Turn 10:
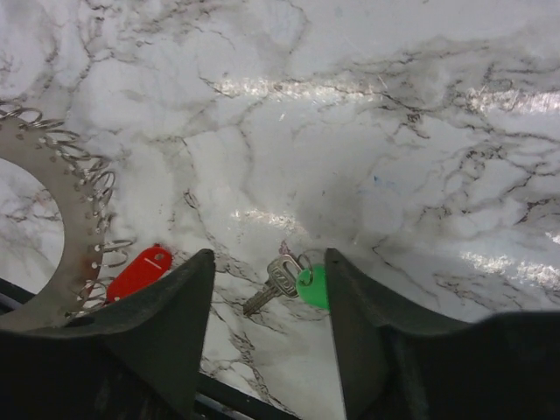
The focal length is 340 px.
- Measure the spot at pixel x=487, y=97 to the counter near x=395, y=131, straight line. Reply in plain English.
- A straight line from the spot at pixel x=487, y=97 to the counter near x=395, y=131 would be 4.0 cm long.
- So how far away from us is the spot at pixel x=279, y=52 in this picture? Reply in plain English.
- From the viewpoint of this photo, the spot at pixel x=279, y=52 is 17.7 cm away.
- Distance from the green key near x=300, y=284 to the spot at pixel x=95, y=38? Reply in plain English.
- The 3D distance between the spot at pixel x=95, y=38 and the green key near x=300, y=284 comes to 20.8 cm.
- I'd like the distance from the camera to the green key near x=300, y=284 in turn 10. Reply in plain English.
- The distance between the lens and the green key near x=300, y=284 in turn 10 is 19.1 cm.
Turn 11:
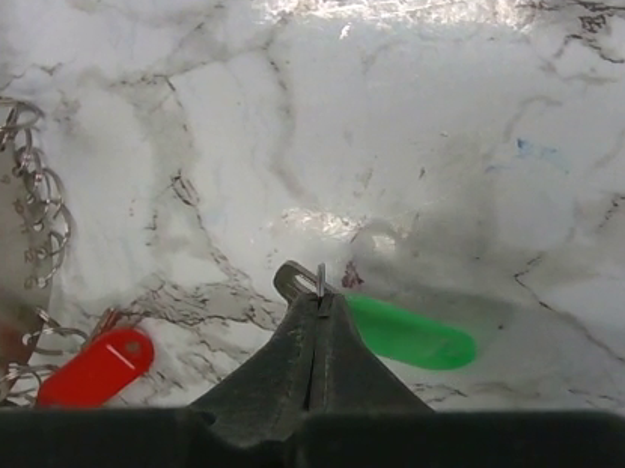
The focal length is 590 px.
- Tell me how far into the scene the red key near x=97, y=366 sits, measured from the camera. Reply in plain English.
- Looking through the camera, the red key near x=97, y=366 is about 22.9 cm away.
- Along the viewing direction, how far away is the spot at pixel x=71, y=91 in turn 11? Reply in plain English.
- Relative to the camera, the spot at pixel x=71, y=91 in turn 11 sits at a depth of 22.6 cm.
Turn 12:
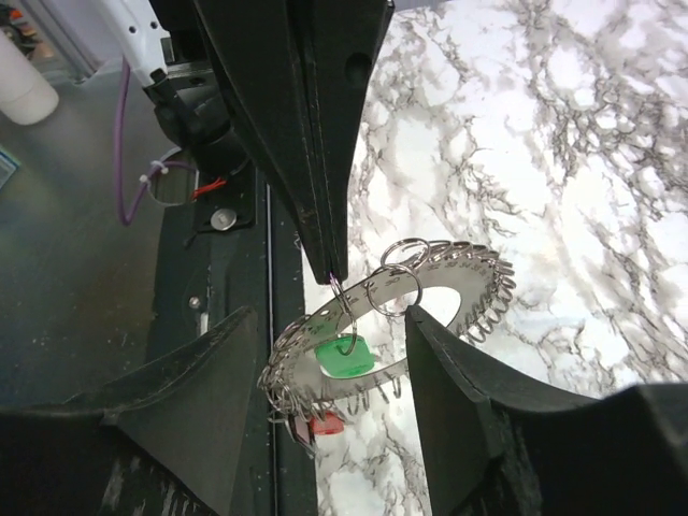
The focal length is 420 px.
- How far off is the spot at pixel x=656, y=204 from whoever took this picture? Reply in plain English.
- Seen from the camera, the spot at pixel x=656, y=204 lies at a depth of 41.3 cm.
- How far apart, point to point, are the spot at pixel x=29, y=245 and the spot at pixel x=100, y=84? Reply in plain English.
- The real-world distance between the spot at pixel x=29, y=245 and the spot at pixel x=100, y=84 is approximately 29.5 cm.
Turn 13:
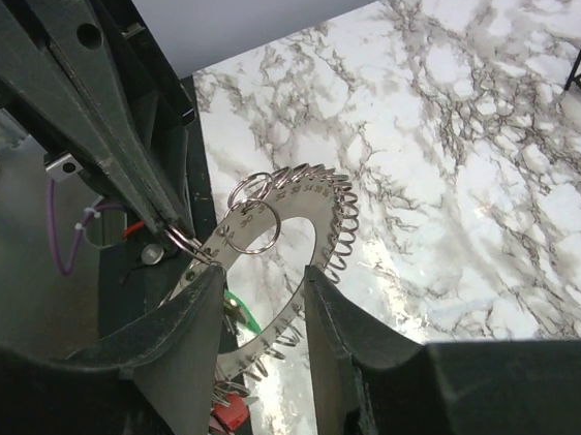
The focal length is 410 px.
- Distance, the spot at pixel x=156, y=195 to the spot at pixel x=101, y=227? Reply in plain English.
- The spot at pixel x=156, y=195 and the spot at pixel x=101, y=227 sit about 45.7 cm from each other.
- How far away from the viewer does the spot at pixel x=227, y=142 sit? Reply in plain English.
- From the lens, the spot at pixel x=227, y=142 is about 57.9 cm away.
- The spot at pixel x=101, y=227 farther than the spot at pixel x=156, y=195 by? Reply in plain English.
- The camera's distance to the spot at pixel x=101, y=227 is greater than its distance to the spot at pixel x=156, y=195 by 40.5 cm.
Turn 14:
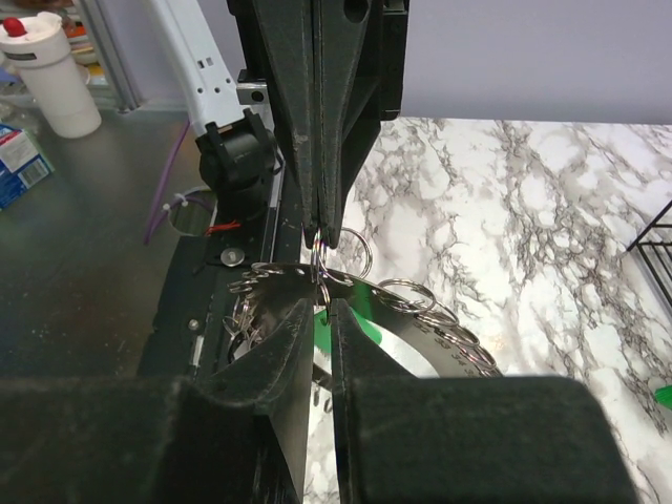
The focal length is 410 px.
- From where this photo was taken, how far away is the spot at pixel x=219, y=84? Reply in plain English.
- The range from the camera to the spot at pixel x=219, y=84 is 45.3 cm.
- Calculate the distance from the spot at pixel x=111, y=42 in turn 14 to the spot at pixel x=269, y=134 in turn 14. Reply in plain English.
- Straight-line distance, the spot at pixel x=111, y=42 in turn 14 to the spot at pixel x=269, y=134 in turn 14: 38.8 cm.
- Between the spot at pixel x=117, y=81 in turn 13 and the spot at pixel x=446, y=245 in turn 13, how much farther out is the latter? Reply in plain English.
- The front-to-back separation from the spot at pixel x=117, y=81 in turn 13 back to the spot at pixel x=446, y=245 in turn 13 is 27.2 cm.
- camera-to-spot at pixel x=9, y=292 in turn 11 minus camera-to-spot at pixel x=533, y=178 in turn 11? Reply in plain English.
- The spot at pixel x=9, y=292 in turn 11 sits deeper in the scene than the spot at pixel x=533, y=178 in turn 11, by 8.5 cm.
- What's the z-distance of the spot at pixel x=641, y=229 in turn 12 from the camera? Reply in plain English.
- The distance from the camera to the spot at pixel x=641, y=229 in turn 12 comes out to 40.3 cm.
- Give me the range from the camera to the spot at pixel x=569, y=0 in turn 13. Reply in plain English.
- The distance from the camera to the spot at pixel x=569, y=0 in turn 13 comes out to 56.2 cm.
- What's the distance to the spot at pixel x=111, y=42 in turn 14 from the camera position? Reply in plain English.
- Relative to the camera, the spot at pixel x=111, y=42 in turn 14 sits at a depth of 66.3 cm.
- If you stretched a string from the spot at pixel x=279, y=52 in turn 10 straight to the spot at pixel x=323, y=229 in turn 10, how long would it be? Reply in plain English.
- The spot at pixel x=279, y=52 in turn 10 and the spot at pixel x=323, y=229 in turn 10 sit about 9.6 cm from each other.
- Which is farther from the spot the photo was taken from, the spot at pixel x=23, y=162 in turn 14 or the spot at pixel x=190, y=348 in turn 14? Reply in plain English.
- Depth comparison of the spot at pixel x=23, y=162 in turn 14 and the spot at pixel x=190, y=348 in turn 14: the farther is the spot at pixel x=23, y=162 in turn 14.
